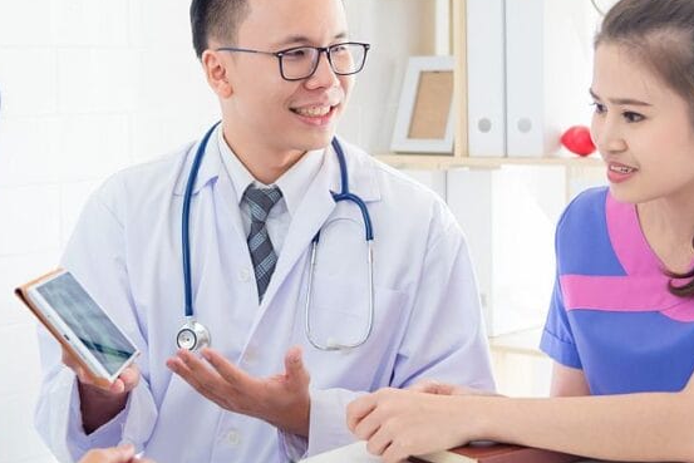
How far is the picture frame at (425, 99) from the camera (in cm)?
368.8
